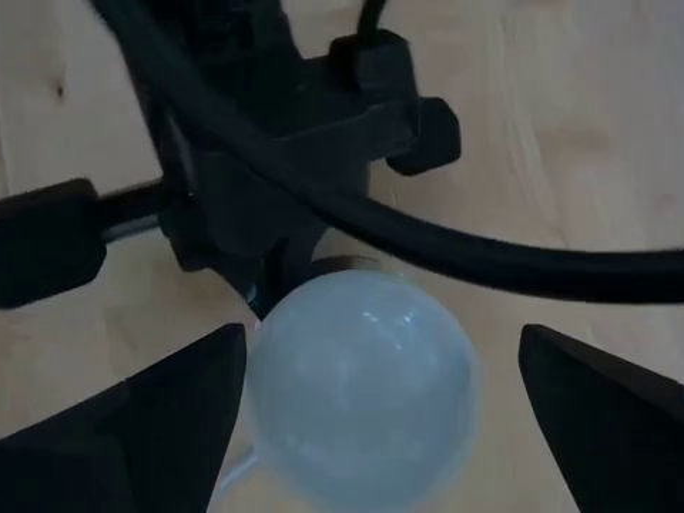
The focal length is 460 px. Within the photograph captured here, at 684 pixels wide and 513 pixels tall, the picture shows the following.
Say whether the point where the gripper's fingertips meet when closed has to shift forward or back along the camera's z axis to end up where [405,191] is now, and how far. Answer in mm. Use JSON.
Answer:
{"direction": "forward", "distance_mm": 152}

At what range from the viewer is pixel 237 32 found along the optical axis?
0.471ft

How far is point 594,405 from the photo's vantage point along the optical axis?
79 mm

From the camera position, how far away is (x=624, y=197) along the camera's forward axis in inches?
10.29

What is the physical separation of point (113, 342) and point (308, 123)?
0.192m

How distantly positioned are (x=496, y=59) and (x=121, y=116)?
0.220 metres

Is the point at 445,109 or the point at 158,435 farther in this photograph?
the point at 445,109

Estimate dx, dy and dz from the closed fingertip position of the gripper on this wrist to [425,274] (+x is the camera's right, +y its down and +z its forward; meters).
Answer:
(0.036, -0.009, 0.148)

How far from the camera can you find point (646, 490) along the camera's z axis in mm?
68

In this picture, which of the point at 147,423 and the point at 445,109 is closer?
the point at 147,423

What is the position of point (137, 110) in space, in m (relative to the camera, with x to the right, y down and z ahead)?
(-0.118, -0.084, 0.265)

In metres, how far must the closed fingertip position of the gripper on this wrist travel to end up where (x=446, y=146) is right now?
0.121

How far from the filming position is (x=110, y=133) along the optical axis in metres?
0.264

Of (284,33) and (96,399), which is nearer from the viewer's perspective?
(96,399)

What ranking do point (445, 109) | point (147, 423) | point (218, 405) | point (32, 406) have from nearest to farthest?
point (147, 423) < point (218, 405) < point (445, 109) < point (32, 406)

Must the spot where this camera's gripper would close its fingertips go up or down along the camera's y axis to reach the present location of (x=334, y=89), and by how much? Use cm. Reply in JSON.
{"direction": "up", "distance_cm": 6.5}

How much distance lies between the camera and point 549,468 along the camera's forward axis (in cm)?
24.2

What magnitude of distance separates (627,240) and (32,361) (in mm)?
334

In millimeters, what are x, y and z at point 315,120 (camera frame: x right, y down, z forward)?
(-7, -35, 119)

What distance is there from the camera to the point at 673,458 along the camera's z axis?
0.063 m

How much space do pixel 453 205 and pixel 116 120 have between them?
0.652ft

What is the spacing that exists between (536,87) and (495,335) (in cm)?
14.5

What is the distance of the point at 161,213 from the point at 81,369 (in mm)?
129

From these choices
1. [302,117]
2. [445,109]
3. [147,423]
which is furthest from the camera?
[445,109]

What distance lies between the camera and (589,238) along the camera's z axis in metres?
0.258

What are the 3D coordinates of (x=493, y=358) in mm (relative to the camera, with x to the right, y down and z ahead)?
(82, 55, 250)

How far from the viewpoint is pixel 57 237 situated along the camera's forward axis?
0.508 ft
